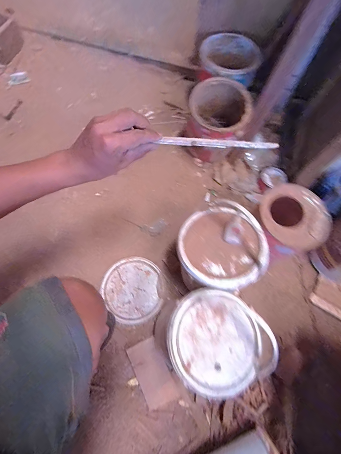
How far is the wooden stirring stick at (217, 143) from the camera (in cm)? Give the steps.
Edges: (157, 140), (278, 146)
True size ≈ 17.9 cm
Apparent size = √((278 − 157)² + (146 − 140)²) = 121 px
Focal length ≈ 230 px
Depth = focal length × true size ÷ apparent size = 230 × 17.9 ÷ 121 = 34.0 cm
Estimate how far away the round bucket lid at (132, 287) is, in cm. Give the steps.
Edges: (132, 257), (132, 326)
True size ≈ 19.1 cm
Apparent size = 326 − 257 = 69 px
Depth = focal length × true size ÷ apparent size = 230 × 19.1 ÷ 69 = 63.7 cm
